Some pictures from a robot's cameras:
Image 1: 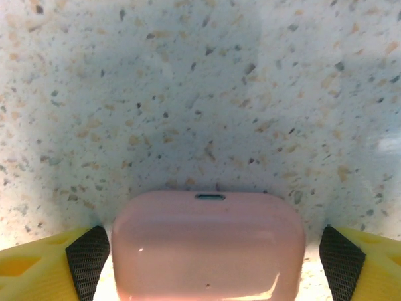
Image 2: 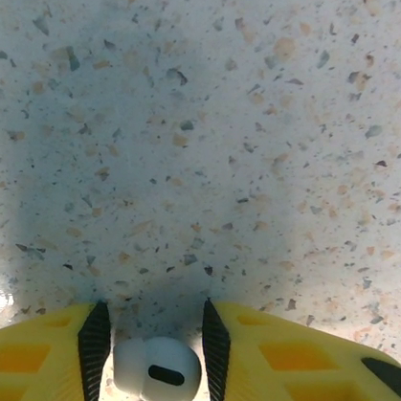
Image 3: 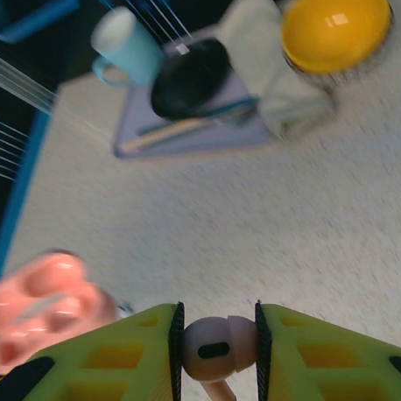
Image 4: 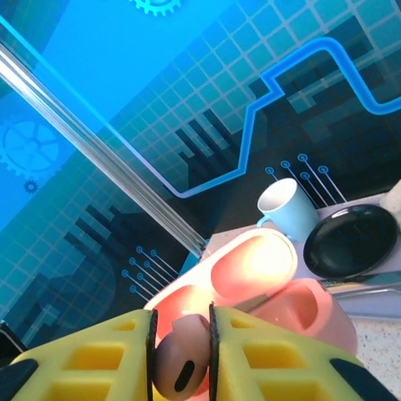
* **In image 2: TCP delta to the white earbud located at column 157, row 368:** Right by 0.0 inches, then down by 0.1 inches, then back by 0.4 inches
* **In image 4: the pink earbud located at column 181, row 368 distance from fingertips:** 0.6 inches
